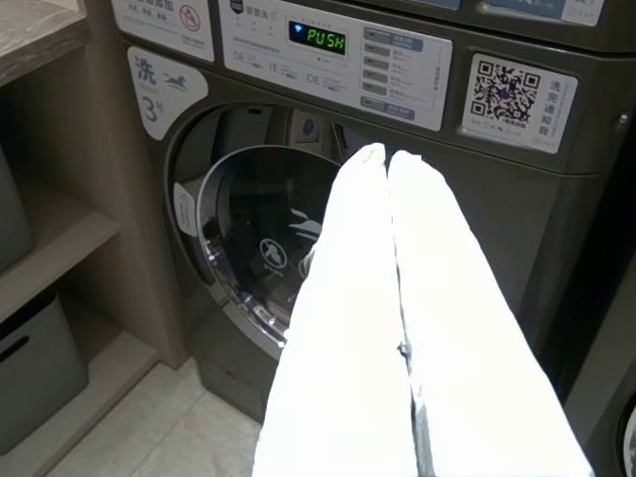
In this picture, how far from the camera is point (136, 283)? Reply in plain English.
The camera is 4.3ft from point (136, 283).
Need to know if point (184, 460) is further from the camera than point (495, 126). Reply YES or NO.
YES
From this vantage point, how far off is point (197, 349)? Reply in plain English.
Somewhere near 4.4ft.
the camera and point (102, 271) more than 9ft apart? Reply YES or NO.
NO
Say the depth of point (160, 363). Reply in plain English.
Looks like 5.0ft.
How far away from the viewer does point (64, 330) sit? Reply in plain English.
4.2ft or so.
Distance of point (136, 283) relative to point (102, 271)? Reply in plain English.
Roughly 0.4ft.
